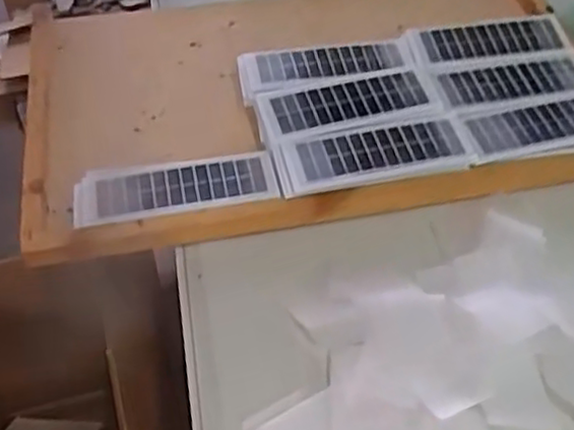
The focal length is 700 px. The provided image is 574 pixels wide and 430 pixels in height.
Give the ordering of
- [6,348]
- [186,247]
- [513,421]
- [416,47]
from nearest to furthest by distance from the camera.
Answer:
1. [513,421]
2. [186,247]
3. [416,47]
4. [6,348]

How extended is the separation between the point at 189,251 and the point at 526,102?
0.31 m

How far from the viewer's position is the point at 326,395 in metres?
0.44

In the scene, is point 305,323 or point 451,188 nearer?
point 305,323

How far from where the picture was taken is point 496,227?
0.50 meters

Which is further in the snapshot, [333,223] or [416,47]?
[416,47]

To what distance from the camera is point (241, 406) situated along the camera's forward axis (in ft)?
1.44

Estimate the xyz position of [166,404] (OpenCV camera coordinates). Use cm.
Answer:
(-12.0, 18.9, 71.3)

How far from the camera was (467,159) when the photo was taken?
53.8cm

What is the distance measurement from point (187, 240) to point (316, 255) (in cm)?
9.9

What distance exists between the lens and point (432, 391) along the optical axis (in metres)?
0.43

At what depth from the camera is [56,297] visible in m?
0.83

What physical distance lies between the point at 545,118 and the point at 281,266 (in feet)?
0.83

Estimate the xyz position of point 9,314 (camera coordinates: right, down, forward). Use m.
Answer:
(-0.321, 0.115, 0.832)

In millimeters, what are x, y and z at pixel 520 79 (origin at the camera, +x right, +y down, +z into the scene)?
(204, -118, 600)

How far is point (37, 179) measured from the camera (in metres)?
0.53

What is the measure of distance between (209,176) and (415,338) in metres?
0.20

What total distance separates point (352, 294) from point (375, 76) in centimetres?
20.0

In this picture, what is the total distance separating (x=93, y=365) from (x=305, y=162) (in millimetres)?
546

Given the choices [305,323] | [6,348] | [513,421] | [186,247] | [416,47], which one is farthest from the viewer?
[6,348]

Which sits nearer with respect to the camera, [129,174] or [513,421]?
[513,421]

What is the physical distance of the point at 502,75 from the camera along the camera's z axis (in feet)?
1.99

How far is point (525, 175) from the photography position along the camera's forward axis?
0.56 m
